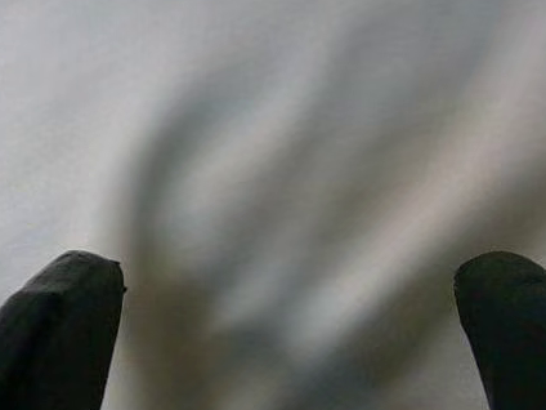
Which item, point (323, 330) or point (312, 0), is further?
point (312, 0)

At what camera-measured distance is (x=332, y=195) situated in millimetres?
114

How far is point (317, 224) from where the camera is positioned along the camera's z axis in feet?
0.368

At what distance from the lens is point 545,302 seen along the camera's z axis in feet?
0.247

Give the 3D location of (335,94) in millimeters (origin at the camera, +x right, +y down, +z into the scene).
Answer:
(14, -25, 120)

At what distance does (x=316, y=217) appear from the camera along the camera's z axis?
0.113 metres

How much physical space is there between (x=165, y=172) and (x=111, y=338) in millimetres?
40

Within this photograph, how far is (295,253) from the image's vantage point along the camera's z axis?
0.364 ft

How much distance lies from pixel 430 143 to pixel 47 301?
84 mm

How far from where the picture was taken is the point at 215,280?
11.1cm

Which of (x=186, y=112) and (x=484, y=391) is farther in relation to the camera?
(x=186, y=112)

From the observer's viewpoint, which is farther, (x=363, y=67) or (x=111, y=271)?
(x=363, y=67)

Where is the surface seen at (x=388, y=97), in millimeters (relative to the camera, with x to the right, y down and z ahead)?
(26, -24, 120)

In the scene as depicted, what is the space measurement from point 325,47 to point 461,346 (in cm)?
7.2

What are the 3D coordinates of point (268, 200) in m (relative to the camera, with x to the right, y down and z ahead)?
(-0.001, -0.001, 0.114)

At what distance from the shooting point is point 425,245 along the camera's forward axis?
0.348 ft

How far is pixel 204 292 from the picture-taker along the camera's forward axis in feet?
0.362

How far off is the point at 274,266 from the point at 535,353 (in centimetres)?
5.2

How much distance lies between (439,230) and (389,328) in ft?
0.073

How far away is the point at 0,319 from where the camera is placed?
71mm
